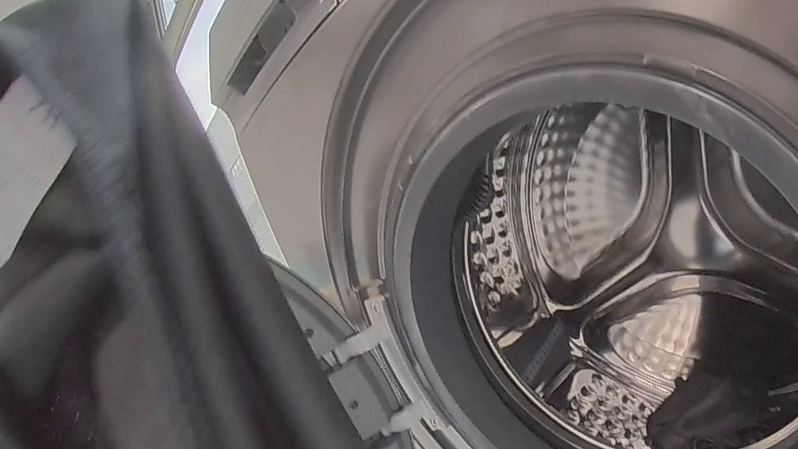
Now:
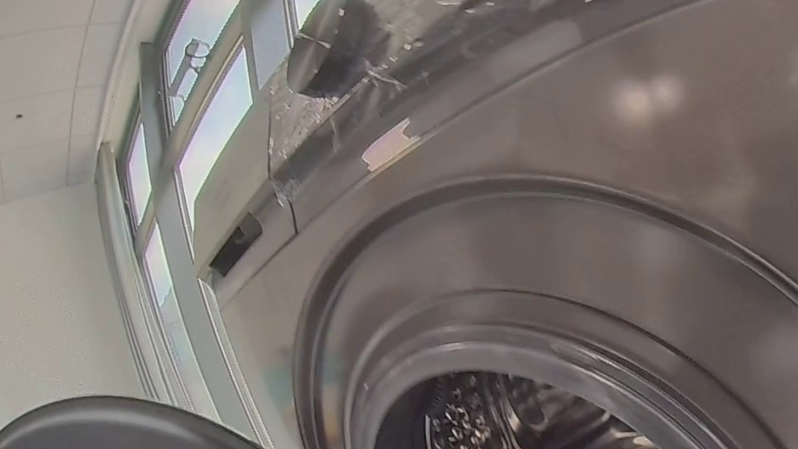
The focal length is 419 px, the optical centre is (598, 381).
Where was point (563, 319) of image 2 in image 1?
[651, 38]
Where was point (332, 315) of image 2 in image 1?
[369, 95]
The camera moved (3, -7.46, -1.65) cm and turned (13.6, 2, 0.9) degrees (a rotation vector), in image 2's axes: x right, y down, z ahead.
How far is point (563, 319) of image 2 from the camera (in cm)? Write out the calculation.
Match in image 1: (651, 38)
Lens distortion: too large to triangulate
Depth by eye ≈ 18.6 cm
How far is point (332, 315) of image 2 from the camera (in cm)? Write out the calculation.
Match in image 1: (369, 95)
Lens distortion: too large to triangulate
Depth by eye ≈ 25.0 cm
